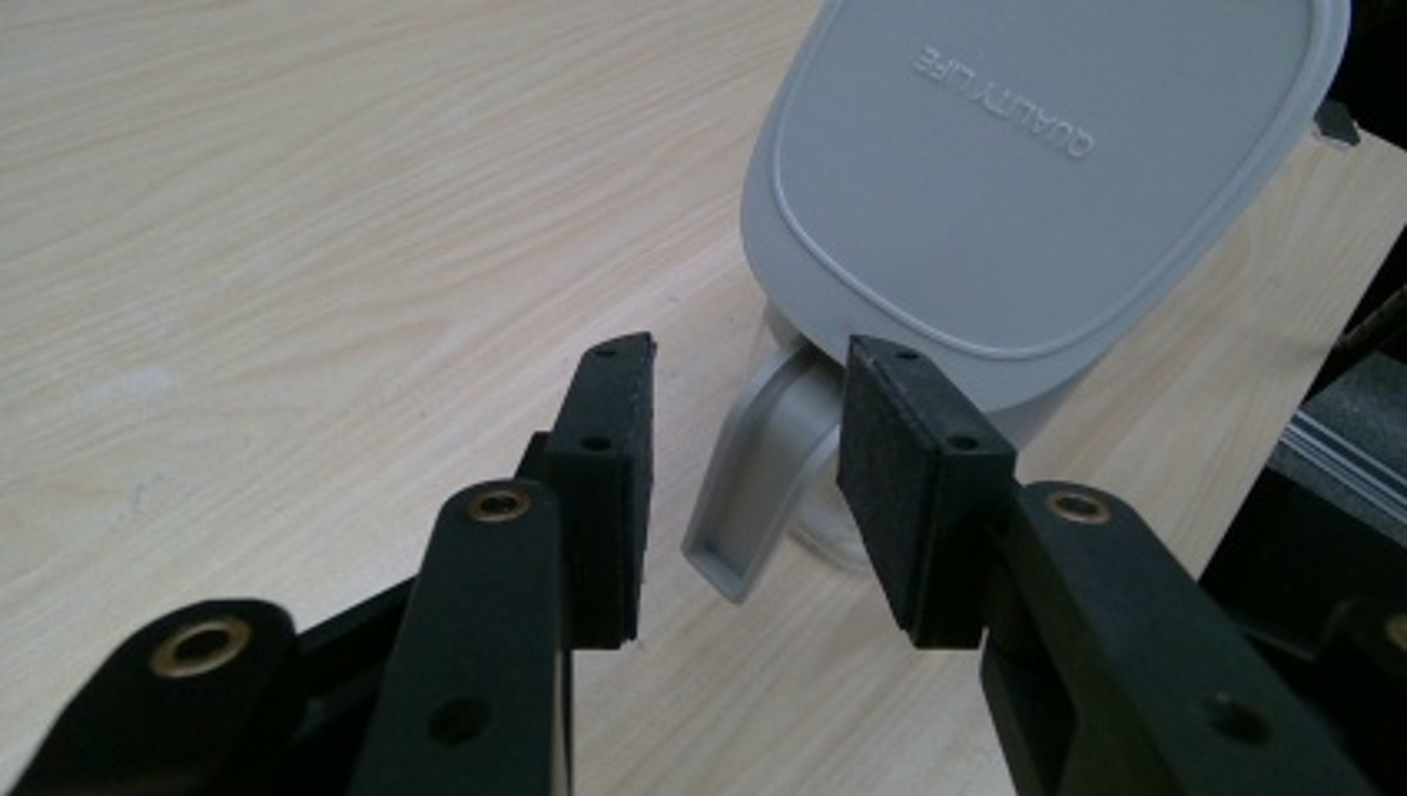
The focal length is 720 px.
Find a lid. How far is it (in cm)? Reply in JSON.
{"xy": [1023, 147], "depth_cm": 13.5}
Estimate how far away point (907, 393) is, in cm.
9.3
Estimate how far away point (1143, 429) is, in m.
0.271
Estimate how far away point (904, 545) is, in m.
0.087
